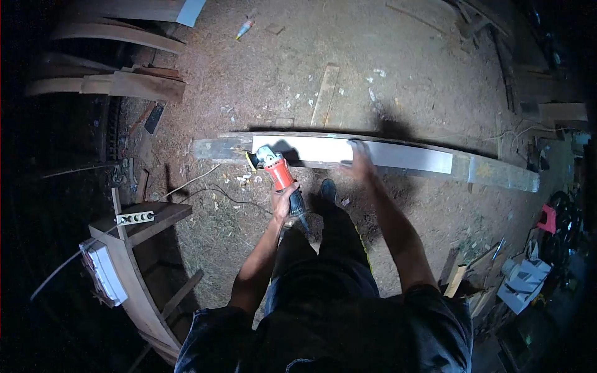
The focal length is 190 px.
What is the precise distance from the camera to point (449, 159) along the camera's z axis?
684 mm

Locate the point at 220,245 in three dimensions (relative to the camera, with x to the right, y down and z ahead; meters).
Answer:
(-0.665, 0.464, 1.393)

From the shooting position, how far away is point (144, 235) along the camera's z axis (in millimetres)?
838

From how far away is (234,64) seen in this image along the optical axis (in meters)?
1.12

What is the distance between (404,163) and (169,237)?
1794 millimetres

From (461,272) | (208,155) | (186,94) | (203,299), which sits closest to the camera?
(208,155)

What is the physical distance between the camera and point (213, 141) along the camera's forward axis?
0.77 metres

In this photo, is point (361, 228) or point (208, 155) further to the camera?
point (361, 228)

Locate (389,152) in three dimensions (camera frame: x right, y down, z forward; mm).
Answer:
(353, -145, 719)

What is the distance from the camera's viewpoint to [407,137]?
1.11 meters

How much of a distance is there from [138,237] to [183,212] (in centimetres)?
46.6

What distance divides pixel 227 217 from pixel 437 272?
1936mm

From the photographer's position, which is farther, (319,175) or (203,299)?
(203,299)

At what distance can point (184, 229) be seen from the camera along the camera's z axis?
1.39 metres

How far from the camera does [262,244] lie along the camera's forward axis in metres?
0.49

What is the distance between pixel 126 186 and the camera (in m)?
1.36

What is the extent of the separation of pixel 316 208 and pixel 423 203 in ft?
2.69

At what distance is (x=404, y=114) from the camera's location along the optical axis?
108.9 centimetres

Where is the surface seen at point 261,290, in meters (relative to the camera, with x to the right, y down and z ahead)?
(-0.108, 0.260, 0.430)

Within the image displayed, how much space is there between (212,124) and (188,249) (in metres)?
1.07

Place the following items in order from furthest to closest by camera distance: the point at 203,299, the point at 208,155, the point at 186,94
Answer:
the point at 203,299
the point at 186,94
the point at 208,155

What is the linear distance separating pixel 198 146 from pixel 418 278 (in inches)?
36.88
